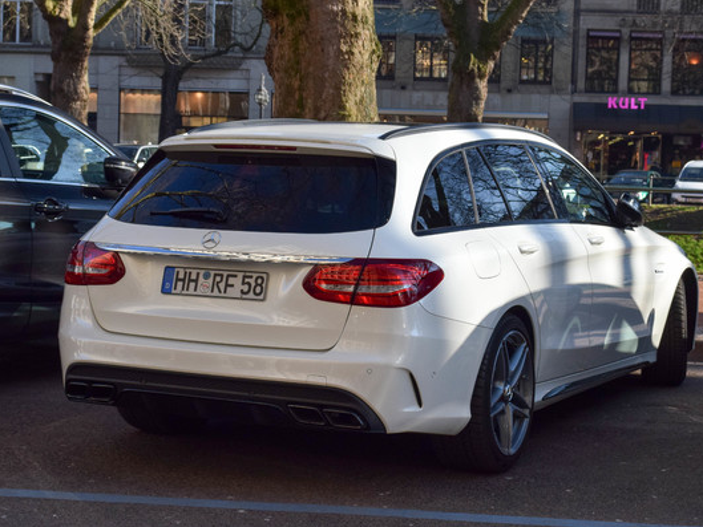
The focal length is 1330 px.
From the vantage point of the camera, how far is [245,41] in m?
52.4

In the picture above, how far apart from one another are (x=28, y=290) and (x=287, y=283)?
2.99 metres

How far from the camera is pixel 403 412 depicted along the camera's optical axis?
5.27 m

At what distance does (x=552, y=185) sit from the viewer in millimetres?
6993

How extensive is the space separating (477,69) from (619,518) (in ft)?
58.3

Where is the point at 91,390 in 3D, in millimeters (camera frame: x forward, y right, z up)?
(5655, -1111, -544)

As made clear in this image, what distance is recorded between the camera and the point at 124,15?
50.3 metres

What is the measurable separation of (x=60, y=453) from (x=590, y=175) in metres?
3.41

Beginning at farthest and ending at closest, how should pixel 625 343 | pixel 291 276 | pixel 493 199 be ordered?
pixel 625 343
pixel 493 199
pixel 291 276

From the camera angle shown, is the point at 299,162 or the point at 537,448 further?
the point at 537,448

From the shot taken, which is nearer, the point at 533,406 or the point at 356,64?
the point at 533,406

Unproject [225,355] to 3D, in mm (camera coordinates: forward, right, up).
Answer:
(5330, -507, -368)

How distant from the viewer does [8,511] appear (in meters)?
5.07

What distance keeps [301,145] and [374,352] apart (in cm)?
97

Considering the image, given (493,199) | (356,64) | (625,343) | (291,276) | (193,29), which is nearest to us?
(291,276)

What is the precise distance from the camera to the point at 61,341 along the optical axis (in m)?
5.77

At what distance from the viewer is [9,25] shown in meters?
53.5

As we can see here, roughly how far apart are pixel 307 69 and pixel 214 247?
21.7ft

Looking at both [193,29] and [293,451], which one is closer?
[293,451]

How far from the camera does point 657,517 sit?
5244 mm

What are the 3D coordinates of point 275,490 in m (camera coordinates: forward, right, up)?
(5.54, -0.32, -0.95)

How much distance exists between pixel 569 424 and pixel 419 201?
7.48 feet

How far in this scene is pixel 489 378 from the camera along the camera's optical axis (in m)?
5.67
